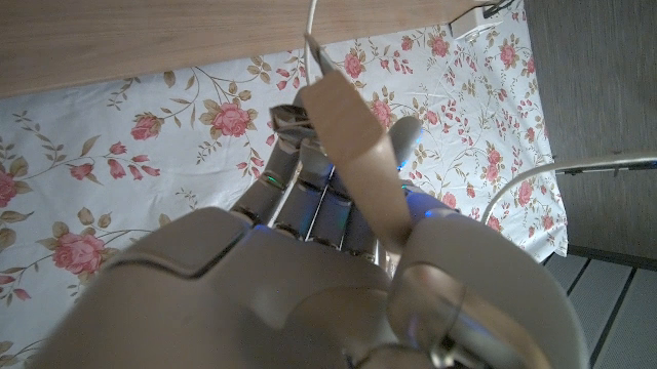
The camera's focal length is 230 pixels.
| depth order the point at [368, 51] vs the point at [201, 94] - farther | the point at [368, 51] |
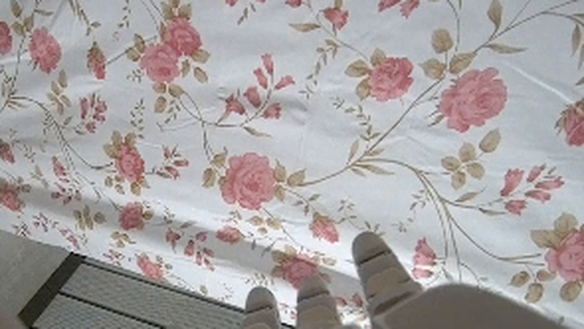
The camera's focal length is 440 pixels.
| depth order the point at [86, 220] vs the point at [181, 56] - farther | the point at [86, 220] |
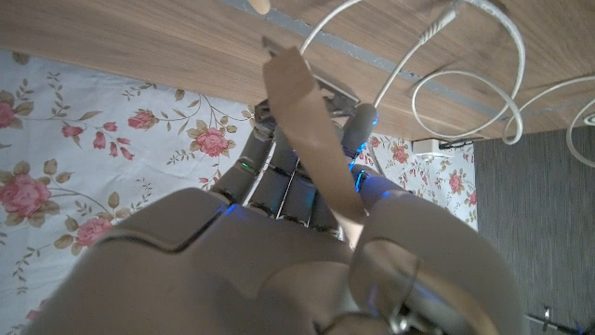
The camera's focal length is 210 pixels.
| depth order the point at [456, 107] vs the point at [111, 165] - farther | the point at [456, 107] |
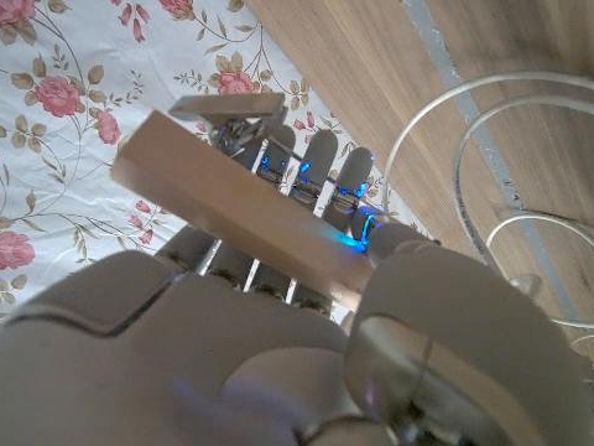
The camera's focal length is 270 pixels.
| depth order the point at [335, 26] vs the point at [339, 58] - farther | the point at [339, 58] |
